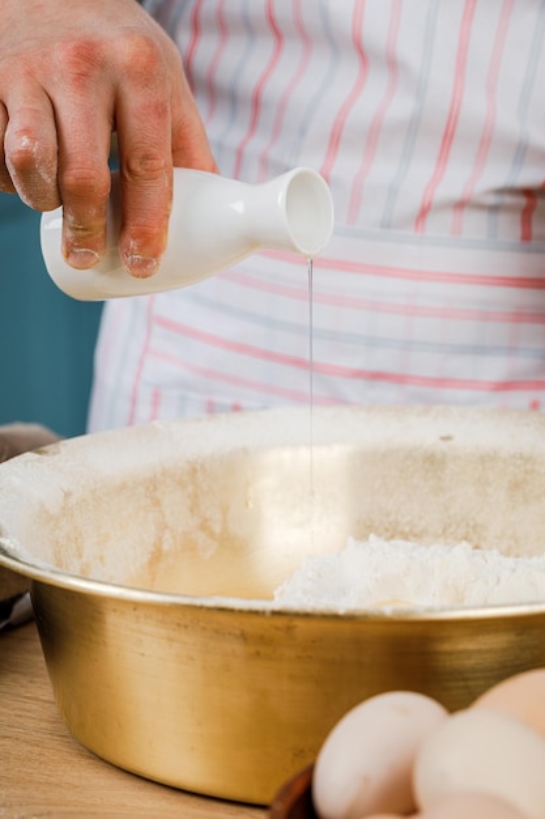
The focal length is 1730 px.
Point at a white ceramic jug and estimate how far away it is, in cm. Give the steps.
Location: (203, 230)
Edges: (49, 270), (331, 199)
Apparent span = sqrt((331 - 49)^2 + (270 - 199)^2) = 291 px
Actual span ≈ 12.0 cm
Depth = focal length * actual span / apparent span = 1730 * 12.0 / 291 = 71.3 cm
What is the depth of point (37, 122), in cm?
67.0
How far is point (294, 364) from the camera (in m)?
0.928
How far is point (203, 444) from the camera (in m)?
0.805
